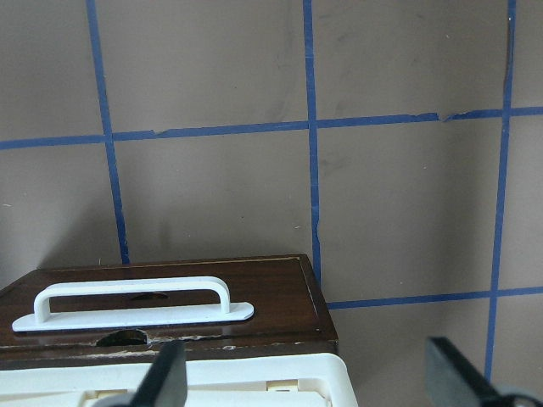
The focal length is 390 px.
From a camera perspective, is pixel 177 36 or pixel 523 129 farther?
pixel 523 129

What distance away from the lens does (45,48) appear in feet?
1.461

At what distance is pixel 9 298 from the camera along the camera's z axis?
1.344ft

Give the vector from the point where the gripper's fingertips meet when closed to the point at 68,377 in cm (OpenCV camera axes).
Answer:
(-16.7, 7.3, 13.3)

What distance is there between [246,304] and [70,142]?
29.5 cm

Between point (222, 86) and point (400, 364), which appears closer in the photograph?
point (222, 86)

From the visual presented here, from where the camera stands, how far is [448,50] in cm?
46.2

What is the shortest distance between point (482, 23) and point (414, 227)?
0.256 m

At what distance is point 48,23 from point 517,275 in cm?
66.1

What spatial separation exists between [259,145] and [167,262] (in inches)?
7.42

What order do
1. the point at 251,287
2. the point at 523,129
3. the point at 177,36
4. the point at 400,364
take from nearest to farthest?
the point at 251,287 → the point at 177,36 → the point at 523,129 → the point at 400,364

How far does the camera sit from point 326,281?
51.7 cm

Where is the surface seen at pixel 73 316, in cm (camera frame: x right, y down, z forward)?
(-17.9, 10.2, 34.4)

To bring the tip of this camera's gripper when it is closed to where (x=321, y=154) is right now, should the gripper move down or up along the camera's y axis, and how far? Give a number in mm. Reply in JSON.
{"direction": "up", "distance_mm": 117}

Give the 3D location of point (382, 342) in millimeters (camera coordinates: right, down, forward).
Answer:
(145, 195, 539)

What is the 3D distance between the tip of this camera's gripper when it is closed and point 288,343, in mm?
148

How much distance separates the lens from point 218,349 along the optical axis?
29.8cm

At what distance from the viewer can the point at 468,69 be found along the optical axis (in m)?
0.468

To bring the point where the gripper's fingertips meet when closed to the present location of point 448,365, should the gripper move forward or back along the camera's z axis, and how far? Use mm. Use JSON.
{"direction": "back", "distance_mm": 34}

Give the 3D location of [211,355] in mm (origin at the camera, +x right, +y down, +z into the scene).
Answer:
(-49, 118, 298)

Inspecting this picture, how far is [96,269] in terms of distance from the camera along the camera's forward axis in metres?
0.488

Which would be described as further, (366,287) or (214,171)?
(366,287)

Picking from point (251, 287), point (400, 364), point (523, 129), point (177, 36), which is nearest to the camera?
point (251, 287)

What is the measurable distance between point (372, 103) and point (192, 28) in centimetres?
22.8

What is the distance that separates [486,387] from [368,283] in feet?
1.373

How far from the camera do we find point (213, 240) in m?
0.499

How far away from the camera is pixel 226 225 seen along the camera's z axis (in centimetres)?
49.6
